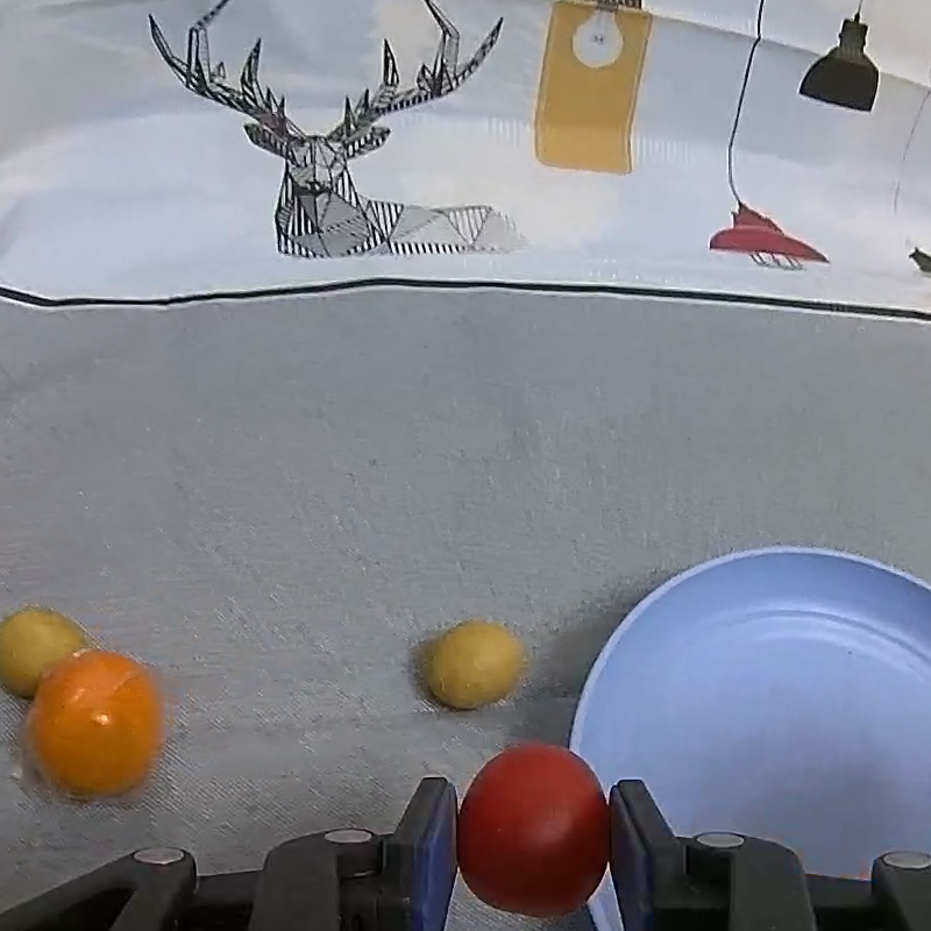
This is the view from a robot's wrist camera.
If the camera may only move in a straight line, which of the yellow fruit @ (474, 666) or the red cherry tomato @ (532, 818) is the shorter trip to bump?
A. the red cherry tomato
B. the yellow fruit
A.
At a constant speed, which of the red cherry tomato @ (532, 818) or the yellow fruit @ (474, 666) would the camera reach sooner if heading straight for it?
A. the yellow fruit
B. the red cherry tomato
B.
